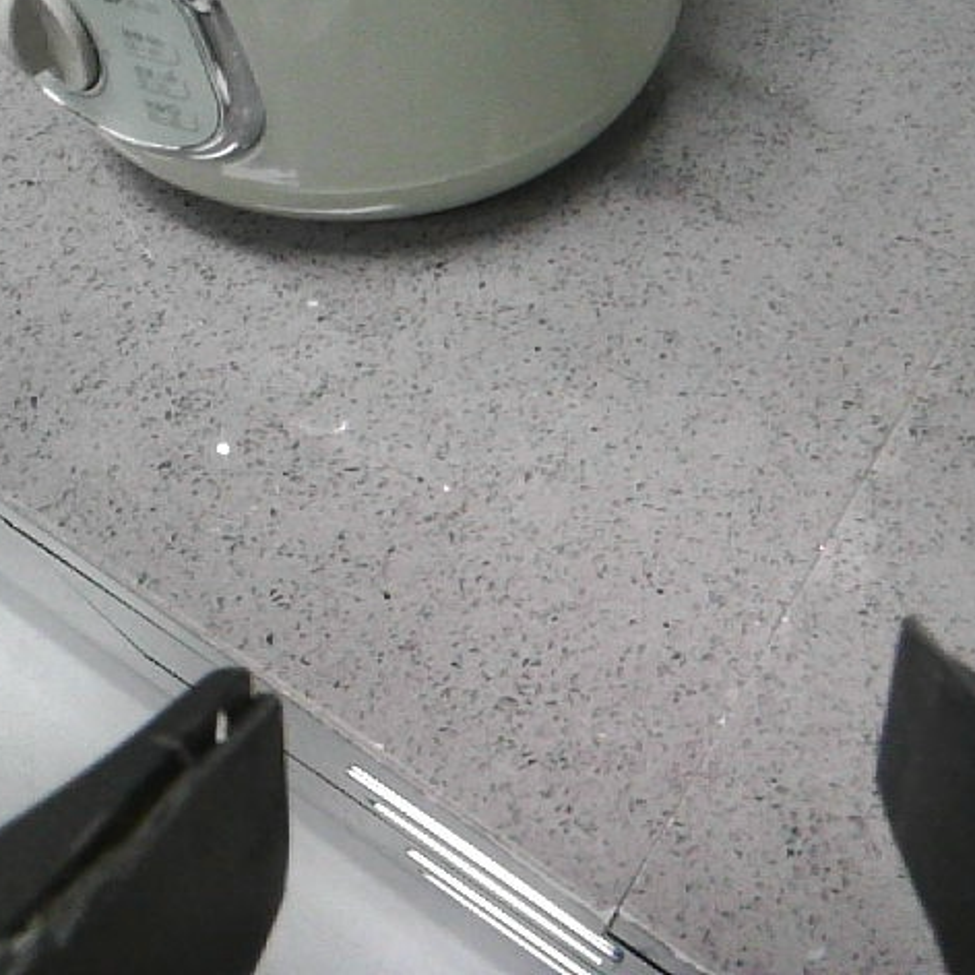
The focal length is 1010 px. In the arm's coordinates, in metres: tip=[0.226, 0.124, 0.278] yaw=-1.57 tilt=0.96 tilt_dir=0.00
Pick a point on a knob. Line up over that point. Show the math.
Knob: pixel (38, 25)
Spot straight below the gripper: (587, 964)
Offset right in the picture ~ -0.153 m
Offset up in the picture ~ 0.233 m
Picture right, in the arm's axes = (cos(yaw), sin(yaw)) = (cos(-1.57), sin(-1.57)) = (0.001, -1.000)
Picture up, in the arm's axes = (-sin(yaw), cos(yaw)) = (1.000, 0.001)
Move = offset right * picture right + offset up * picture up = -0.153 * (0.001, -1.000) + 0.233 * (1.000, 0.001) = (0.233, 0.153) m
Goal = tip + move = (0.226, 0.124) + (0.233, 0.153) = (0.459, 0.277) m
Length of the move = sqrt(0.233**2 + 0.153**2) = 0.279 m
Lined up to begin with (within 0.02 m)? 0.279 >= 0.02, so no
